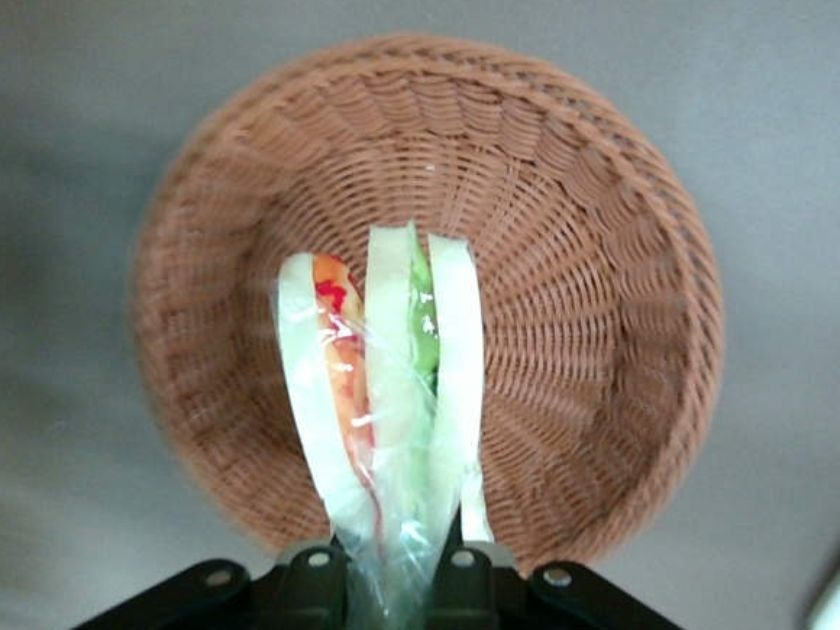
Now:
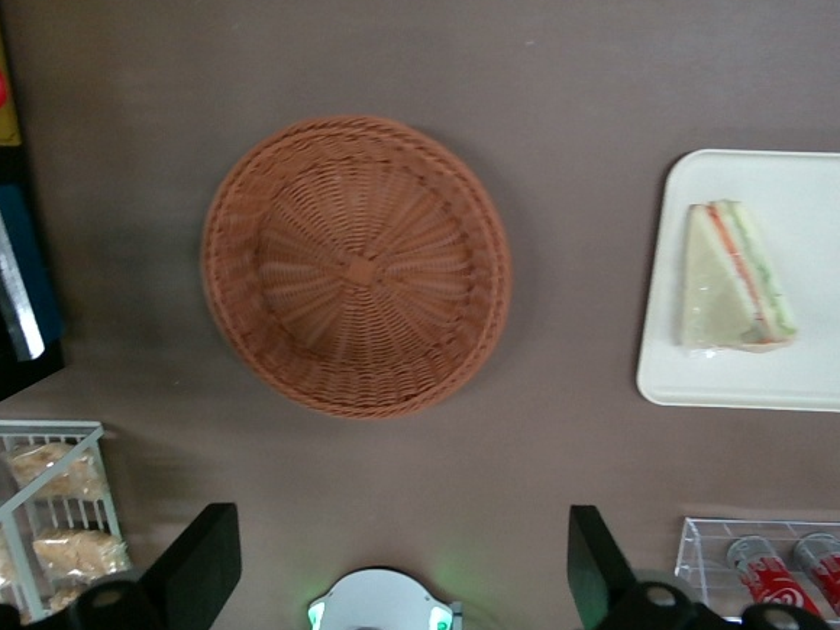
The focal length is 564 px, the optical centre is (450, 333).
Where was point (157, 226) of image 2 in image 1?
[83, 161]
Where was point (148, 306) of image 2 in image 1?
[36, 290]
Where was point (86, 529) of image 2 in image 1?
out of view
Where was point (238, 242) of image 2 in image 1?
[217, 231]
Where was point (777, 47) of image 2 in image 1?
out of view
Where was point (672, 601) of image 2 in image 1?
on the gripper
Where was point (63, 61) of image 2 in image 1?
out of view
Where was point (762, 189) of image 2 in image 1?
out of view
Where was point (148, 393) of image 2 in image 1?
[3, 427]
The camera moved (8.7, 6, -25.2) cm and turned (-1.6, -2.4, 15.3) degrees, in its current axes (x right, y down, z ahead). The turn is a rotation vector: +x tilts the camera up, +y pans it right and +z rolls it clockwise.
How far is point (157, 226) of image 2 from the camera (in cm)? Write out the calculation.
In image 1: (83, 161)
Lens distortion: small
With the camera's turn undone = (83, 161) rotated by (1.6, 2.4, -15.3) degrees = (80, 247)
Parallax in x = 80 - 157 = -77 px
Pixels from centre = 80 - 450 = -370 px
Depth = (focal length · move right - pixels from centre · move ahead) / parallax = (564 · 8.7 - (-370) · (-25.2)) / (-77) = (4906.8 - 9324) / (-77) = -4417.2 / (-77) = 57.4 cm
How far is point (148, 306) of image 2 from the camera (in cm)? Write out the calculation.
In image 1: (36, 290)
Lens distortion: small
With the camera's turn undone = (36, 290) rotated by (1.6, 2.4, -15.3) degrees = (72, 380)
Parallax in x = 72 - 148 = -76 px
Pixels from centre = 72 - 450 = -378 px
Depth = (focal length · move right - pixels from centre · move ahead) / parallax = (564 · 8.7 - (-378) · (-25.2)) / (-76) = (4906.8 - 9525.6) / (-76) = -4618.8 / (-76) = 60.8 cm
